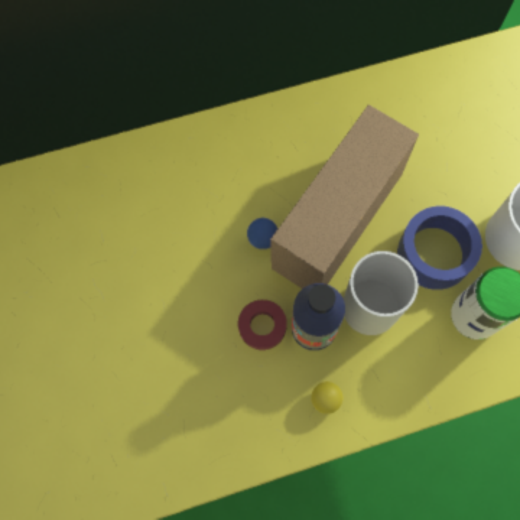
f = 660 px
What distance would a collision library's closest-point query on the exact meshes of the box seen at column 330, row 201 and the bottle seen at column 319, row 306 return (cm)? 0.9
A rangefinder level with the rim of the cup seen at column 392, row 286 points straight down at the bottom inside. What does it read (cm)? 11.1
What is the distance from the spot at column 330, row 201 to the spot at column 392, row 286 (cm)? 15.6
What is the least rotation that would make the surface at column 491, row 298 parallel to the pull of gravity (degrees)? 89
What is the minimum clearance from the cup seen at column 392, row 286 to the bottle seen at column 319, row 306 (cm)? 1.1
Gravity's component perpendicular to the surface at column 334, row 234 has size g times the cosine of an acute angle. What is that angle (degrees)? 0
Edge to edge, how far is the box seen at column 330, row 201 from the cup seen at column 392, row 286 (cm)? 2.5
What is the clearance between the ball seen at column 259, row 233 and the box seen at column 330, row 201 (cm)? 1.3
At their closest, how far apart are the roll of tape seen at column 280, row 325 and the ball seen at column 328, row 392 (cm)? 7.4
